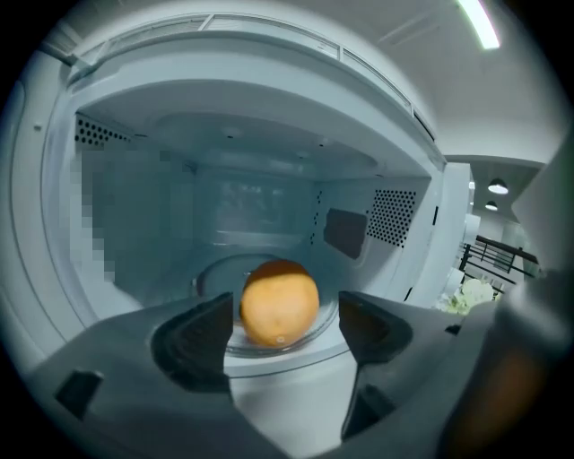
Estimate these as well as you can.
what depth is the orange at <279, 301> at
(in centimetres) 8.6 centimetres
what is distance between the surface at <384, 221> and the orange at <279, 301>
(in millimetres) 153 millimetres
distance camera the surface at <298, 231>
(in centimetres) 35.8 centimetres
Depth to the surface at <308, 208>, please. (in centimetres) 34.4 centimetres
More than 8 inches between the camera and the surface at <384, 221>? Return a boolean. false
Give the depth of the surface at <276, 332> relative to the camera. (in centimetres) 7.7 centimetres
